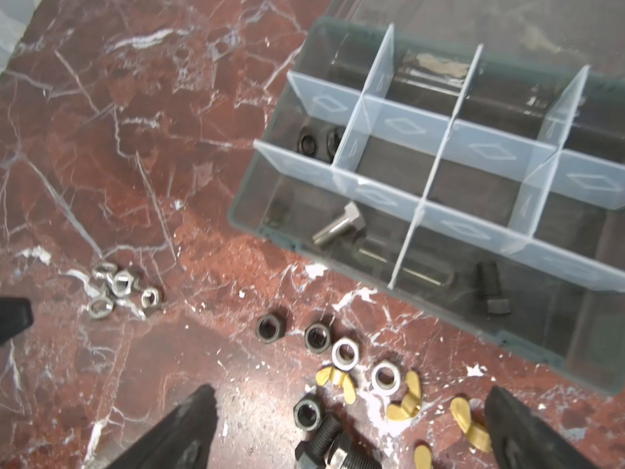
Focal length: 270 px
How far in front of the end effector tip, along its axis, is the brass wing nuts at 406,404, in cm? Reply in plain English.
The approach-axis offset between the TCP and the brass wing nuts at 406,404 is 7.7 centimeters.
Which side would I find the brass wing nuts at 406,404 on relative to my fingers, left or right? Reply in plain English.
The side of the gripper that the brass wing nuts at 406,404 is on is the right.
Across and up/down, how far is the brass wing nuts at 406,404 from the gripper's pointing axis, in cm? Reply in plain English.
The alignment correction needed for the brass wing nuts at 406,404 in the gripper's own frame is 4.8 centimeters right and 11.5 centimeters down.
